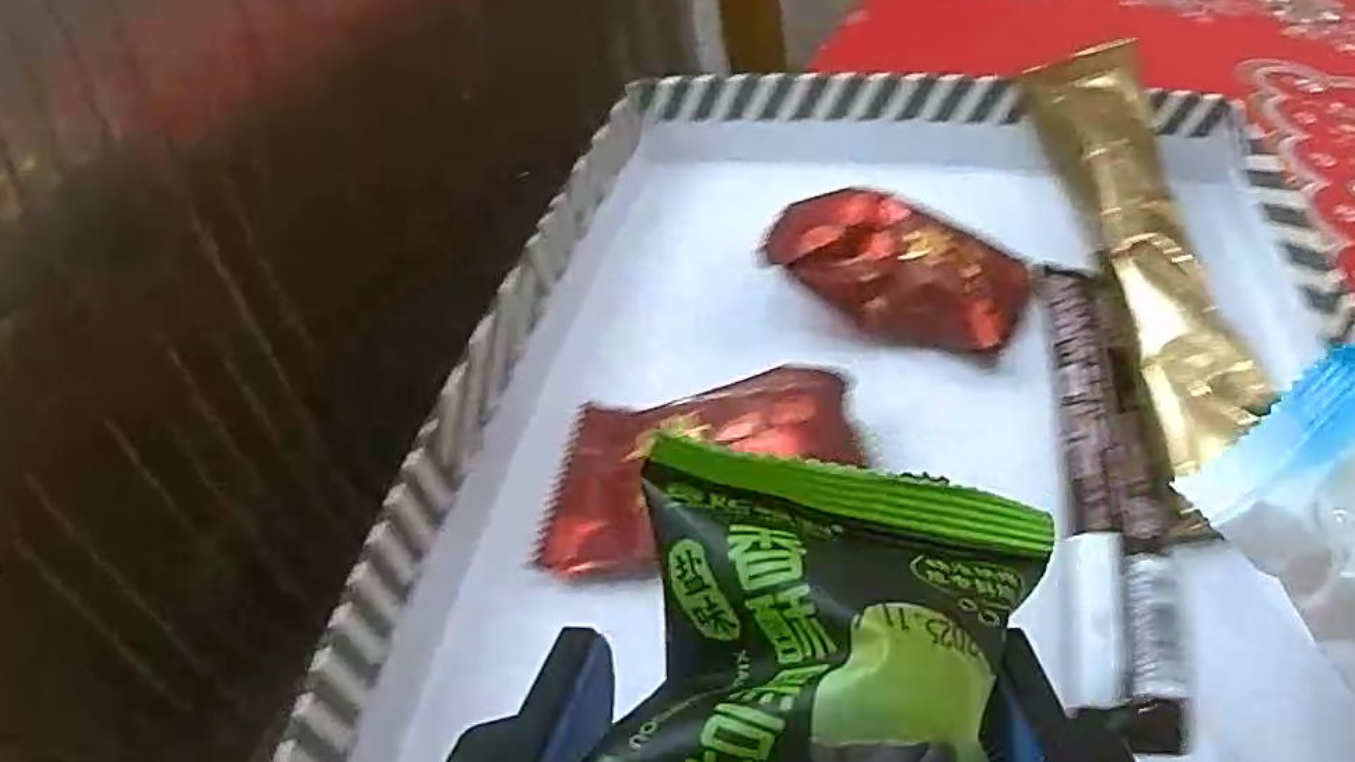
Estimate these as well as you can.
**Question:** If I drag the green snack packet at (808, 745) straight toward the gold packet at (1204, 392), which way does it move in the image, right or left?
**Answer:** Right.

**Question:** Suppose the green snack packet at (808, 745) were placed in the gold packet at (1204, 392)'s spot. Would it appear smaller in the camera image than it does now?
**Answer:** Yes.

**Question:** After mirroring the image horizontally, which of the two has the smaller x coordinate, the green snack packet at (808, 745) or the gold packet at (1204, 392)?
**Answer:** The gold packet.

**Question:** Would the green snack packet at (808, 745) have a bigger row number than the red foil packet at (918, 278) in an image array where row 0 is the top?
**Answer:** Yes.

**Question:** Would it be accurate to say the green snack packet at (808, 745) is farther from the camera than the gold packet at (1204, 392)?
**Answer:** No.

